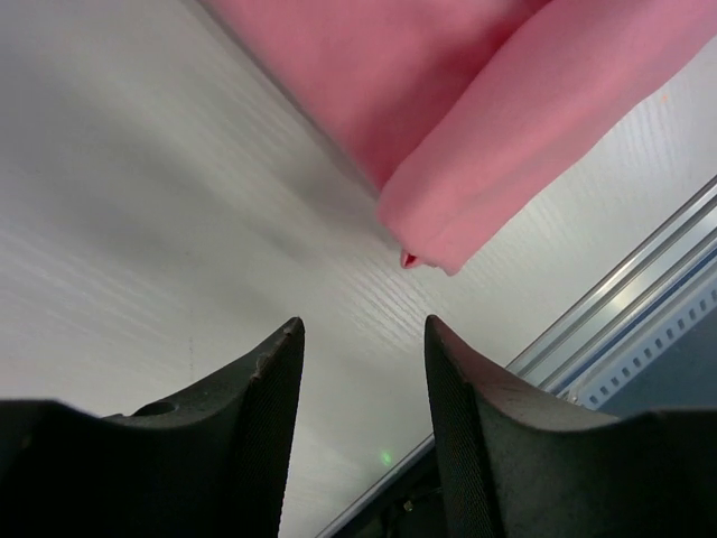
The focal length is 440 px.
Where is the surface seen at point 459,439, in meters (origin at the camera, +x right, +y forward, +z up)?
(0.021, 0.095, -0.037)

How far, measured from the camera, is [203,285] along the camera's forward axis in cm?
18.0

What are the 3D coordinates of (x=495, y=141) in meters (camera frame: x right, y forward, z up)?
(0.045, 0.149, 0.044)

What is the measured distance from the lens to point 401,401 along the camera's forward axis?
10.54 inches

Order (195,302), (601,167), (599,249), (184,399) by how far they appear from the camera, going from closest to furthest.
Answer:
1. (184,399)
2. (195,302)
3. (601,167)
4. (599,249)

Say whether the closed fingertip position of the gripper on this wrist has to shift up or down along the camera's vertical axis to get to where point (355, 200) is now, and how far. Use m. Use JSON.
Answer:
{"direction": "up", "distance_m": 0.048}

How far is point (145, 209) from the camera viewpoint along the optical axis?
15.6 centimetres

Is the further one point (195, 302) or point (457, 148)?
point (195, 302)

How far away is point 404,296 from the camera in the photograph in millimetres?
224

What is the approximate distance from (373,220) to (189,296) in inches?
3.30

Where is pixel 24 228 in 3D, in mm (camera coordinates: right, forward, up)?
(-114, 145, 14)

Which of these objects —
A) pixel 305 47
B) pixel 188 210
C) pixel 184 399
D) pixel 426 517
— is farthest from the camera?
pixel 426 517

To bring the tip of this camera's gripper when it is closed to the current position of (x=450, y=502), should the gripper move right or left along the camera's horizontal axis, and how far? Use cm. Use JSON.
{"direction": "right", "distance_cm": 2.3}

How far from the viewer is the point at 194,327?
189 millimetres

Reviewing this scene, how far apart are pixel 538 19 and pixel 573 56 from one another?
0.73 inches

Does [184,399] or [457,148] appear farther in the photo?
[457,148]

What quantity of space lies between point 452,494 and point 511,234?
0.508ft

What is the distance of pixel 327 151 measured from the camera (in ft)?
0.56

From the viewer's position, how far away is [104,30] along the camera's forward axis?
0.13 m

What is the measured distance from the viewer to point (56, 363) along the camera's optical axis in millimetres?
174

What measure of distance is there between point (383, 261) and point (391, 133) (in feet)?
0.20

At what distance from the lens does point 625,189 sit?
245 millimetres

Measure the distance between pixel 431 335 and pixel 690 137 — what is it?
21.4 centimetres

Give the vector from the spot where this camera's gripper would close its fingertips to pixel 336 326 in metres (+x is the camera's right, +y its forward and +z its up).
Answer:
(-0.012, 0.068, -0.009)

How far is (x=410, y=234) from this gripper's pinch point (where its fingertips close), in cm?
3.9

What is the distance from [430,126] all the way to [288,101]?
5.5 centimetres

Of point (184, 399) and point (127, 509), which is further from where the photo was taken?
point (184, 399)
